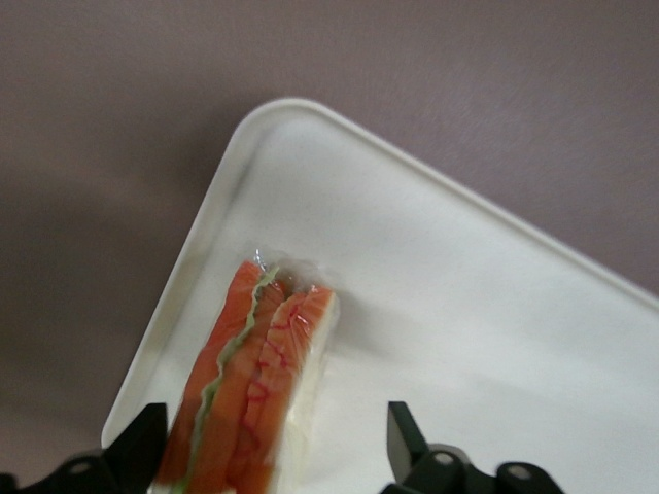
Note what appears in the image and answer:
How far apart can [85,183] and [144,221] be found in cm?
3.8

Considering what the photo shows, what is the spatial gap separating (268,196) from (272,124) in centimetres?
3.7

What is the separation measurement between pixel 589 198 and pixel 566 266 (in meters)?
0.036

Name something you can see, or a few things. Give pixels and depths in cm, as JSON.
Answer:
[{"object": "cream tray", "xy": [463, 309], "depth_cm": 22.1}, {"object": "sandwich", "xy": [252, 382], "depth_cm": 14.6}]

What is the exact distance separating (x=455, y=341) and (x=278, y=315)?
11.0cm

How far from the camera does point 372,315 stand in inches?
8.88

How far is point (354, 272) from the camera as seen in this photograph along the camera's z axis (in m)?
0.220

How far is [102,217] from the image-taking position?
8.92 inches

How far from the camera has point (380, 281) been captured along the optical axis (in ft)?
0.722

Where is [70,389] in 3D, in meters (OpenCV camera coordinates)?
(-0.171, 0.090, 0.259)

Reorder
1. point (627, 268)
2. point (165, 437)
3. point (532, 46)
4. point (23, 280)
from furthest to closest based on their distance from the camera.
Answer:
point (23, 280) → point (627, 268) → point (532, 46) → point (165, 437)

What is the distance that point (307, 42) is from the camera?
0.638 ft

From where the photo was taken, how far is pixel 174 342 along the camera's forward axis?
0.239m

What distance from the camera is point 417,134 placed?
0.659ft

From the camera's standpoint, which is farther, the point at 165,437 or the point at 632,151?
the point at 632,151

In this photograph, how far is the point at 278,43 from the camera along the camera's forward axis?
0.196m

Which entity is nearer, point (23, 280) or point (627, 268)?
point (627, 268)

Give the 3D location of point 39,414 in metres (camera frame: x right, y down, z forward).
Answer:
(-0.196, 0.109, 0.266)
